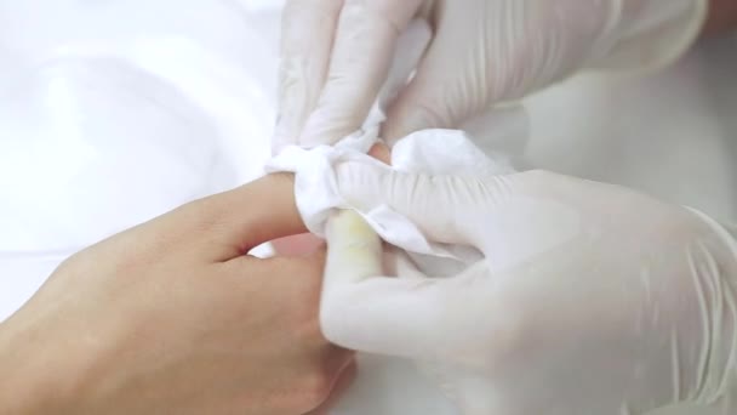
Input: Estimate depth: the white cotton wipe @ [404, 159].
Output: 0.347 m
